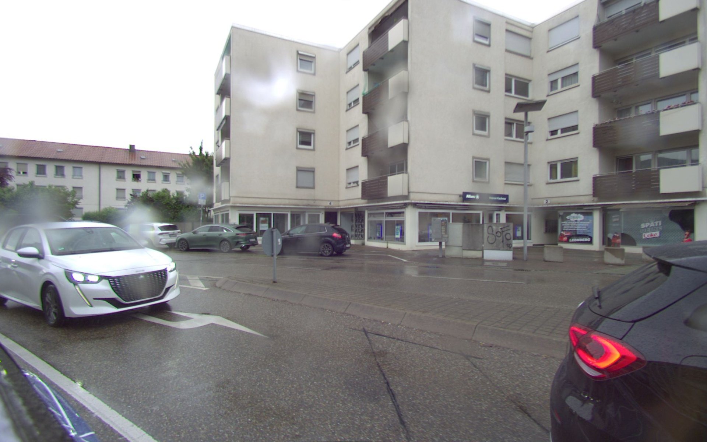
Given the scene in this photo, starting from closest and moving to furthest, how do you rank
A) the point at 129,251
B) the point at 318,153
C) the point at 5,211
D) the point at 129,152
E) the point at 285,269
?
the point at 129,251, the point at 285,269, the point at 318,153, the point at 5,211, the point at 129,152

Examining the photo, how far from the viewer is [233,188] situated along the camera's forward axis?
2451 centimetres

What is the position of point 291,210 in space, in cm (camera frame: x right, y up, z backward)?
(-404, 66, -2631)

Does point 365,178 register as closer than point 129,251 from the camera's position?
No

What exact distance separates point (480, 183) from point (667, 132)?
887cm

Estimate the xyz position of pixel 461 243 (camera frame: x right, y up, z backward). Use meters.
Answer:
(4.85, -1.00, -15.76)

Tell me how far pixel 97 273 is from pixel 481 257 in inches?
540

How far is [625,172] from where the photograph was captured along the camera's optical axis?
71.4 feet

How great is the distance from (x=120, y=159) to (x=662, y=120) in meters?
59.6

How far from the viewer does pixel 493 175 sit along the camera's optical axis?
2283 cm

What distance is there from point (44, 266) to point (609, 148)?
25422mm

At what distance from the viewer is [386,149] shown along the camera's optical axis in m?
21.8

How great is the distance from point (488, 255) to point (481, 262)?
423 mm

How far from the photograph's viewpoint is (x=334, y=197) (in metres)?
27.9

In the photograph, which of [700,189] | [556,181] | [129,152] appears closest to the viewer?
[700,189]

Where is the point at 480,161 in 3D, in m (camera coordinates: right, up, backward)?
(8.05, 3.47, -22.34)

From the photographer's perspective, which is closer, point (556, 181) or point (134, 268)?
point (134, 268)

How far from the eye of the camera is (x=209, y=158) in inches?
1556

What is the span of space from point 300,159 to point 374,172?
5847 mm

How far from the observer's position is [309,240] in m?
16.7

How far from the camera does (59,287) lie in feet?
16.3

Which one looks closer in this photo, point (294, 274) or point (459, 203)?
point (294, 274)

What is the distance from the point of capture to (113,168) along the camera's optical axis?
5108 cm
